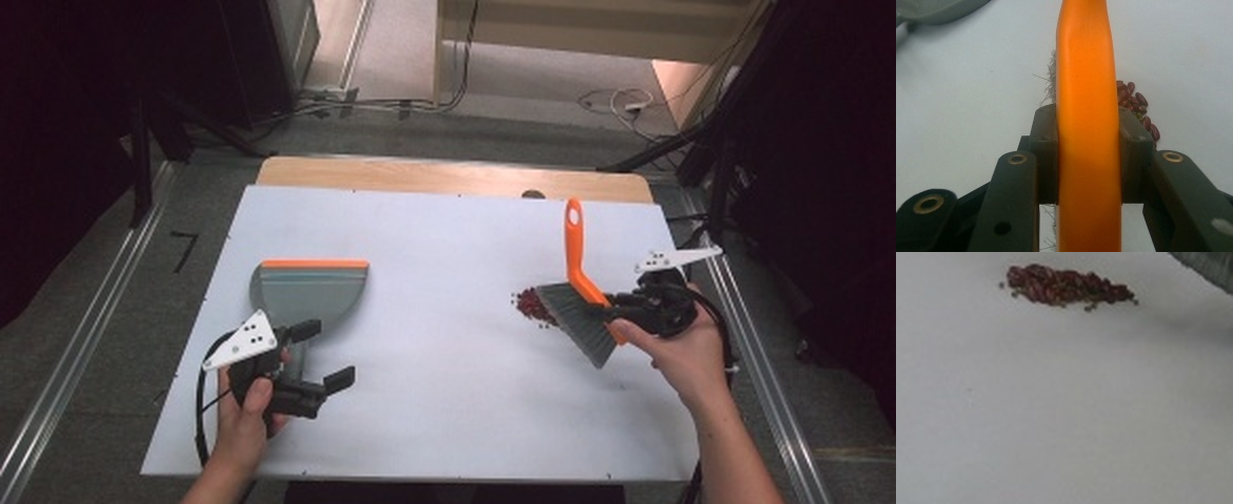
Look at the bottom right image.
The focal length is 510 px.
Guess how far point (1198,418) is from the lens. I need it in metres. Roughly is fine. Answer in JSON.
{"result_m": 0.34}
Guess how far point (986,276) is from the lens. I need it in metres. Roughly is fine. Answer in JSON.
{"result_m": 0.40}
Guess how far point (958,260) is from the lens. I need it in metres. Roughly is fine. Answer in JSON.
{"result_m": 0.40}
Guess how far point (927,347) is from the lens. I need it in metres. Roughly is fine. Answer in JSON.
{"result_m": 0.29}
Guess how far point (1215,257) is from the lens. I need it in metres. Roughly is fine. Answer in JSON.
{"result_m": 0.38}
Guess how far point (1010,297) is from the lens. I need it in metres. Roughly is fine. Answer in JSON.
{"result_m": 0.38}
